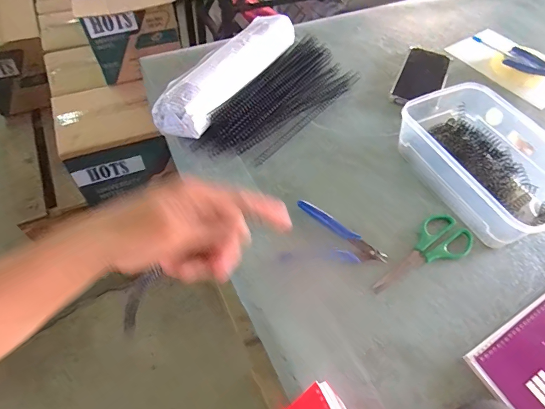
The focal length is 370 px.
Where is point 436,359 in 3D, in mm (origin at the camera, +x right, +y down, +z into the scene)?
(169, 159, 373)

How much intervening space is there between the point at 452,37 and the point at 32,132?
187.1cm

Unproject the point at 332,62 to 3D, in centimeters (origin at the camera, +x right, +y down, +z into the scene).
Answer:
(11.0, -25.8, 66.5)

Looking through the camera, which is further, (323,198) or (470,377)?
(323,198)

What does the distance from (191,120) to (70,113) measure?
96.8cm

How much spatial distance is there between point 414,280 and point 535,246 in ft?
0.576

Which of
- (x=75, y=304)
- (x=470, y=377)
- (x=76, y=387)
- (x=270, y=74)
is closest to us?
(x=470, y=377)

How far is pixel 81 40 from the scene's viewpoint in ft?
5.033

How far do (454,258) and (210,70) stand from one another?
42.8cm

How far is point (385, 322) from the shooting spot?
39.3 cm

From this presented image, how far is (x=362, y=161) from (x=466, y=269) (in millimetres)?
205

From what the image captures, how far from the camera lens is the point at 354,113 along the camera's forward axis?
1.957ft

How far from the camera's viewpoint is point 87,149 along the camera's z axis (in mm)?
1161

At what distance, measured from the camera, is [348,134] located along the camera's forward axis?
56.7cm

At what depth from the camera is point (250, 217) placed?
0.277m

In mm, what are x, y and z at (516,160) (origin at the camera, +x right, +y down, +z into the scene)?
(351, -63, 516)

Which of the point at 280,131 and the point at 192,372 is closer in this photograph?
the point at 280,131

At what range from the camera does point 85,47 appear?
148.3 cm

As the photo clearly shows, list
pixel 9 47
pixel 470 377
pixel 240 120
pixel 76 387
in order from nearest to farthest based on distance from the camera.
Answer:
pixel 470 377
pixel 240 120
pixel 76 387
pixel 9 47

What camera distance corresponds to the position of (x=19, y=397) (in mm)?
1089

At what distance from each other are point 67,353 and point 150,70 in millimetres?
928

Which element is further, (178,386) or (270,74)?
(178,386)

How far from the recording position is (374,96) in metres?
0.625
